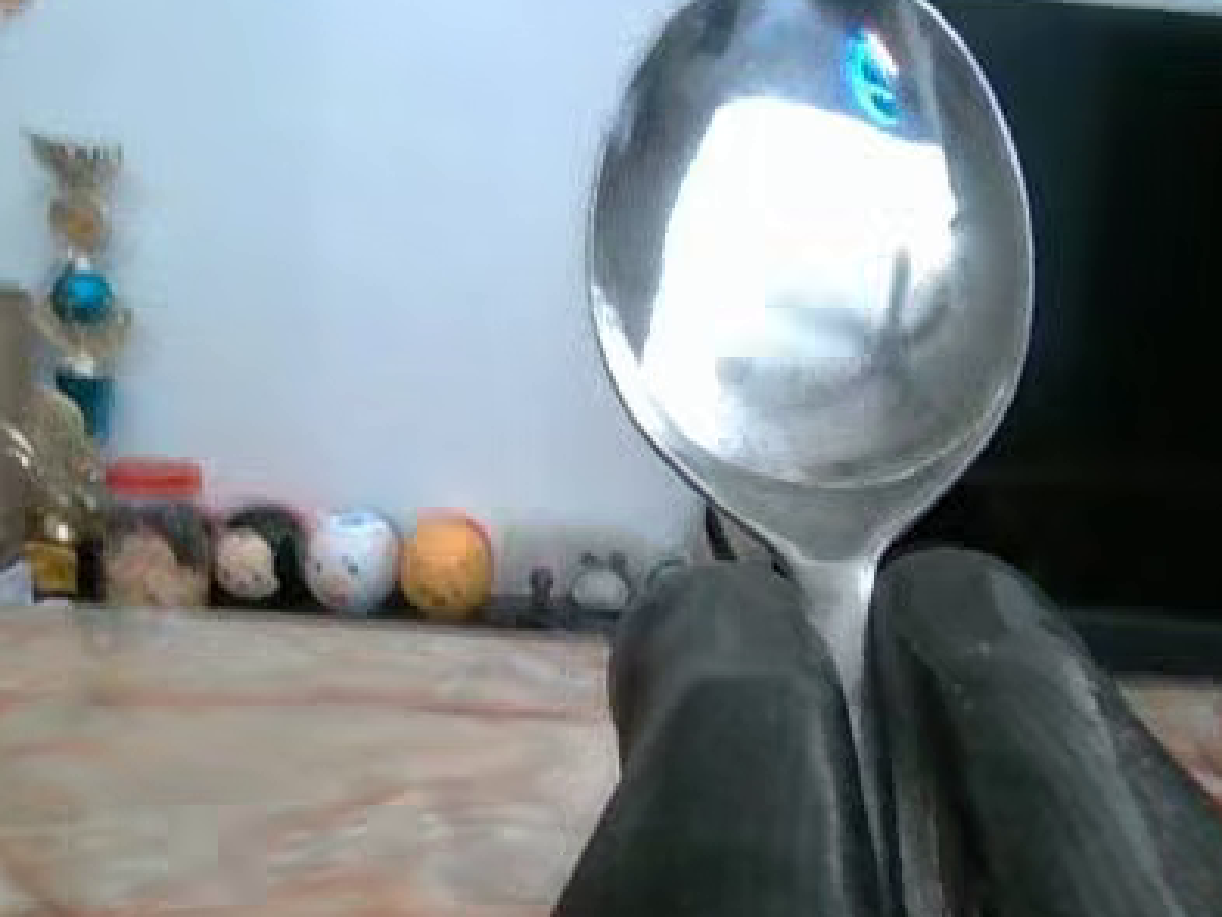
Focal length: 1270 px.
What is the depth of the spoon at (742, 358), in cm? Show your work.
Real size ≈ 3.7 cm
Edges: (591, 310), (991, 437)
Size in pixels = √((991 - 591)² + (437 - 310)²) = 420 px
Distance = focal length × real size / size in pixels = 1270 × 3.7 / 420 = 11.2 cm
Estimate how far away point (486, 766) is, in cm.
59.9
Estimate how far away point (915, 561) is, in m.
0.09
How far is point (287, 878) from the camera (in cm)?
46.8
